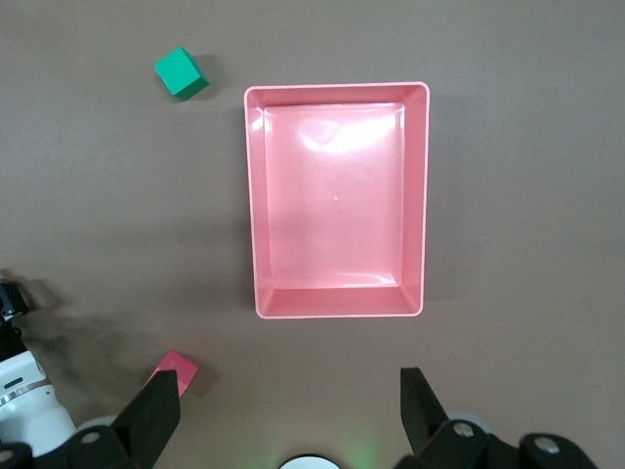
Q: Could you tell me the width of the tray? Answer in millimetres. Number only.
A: 245
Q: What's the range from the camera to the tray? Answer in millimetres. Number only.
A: 569
